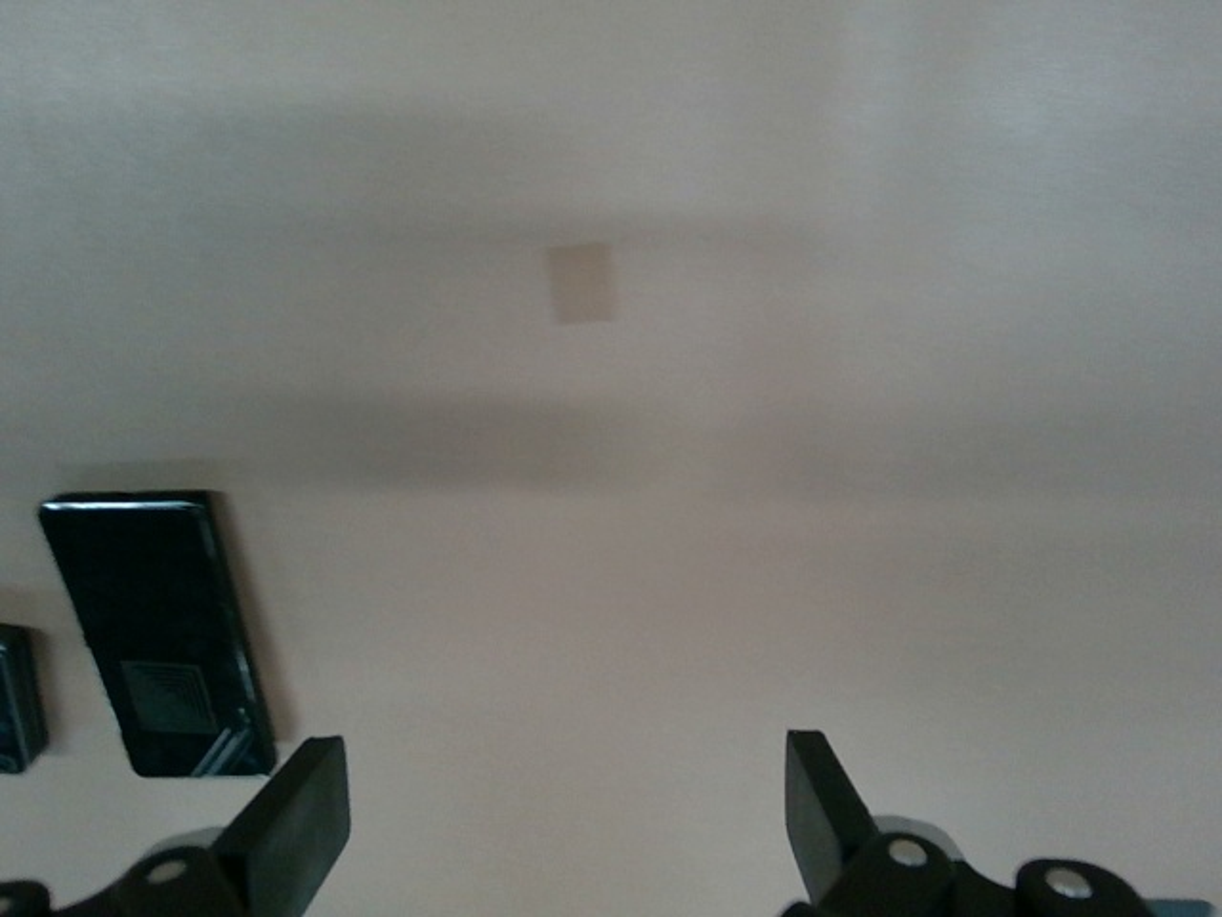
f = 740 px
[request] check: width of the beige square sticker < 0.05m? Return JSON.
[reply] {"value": true}
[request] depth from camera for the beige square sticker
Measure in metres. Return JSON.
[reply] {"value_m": 0.281}
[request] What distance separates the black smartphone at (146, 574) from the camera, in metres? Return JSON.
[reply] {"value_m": 0.327}
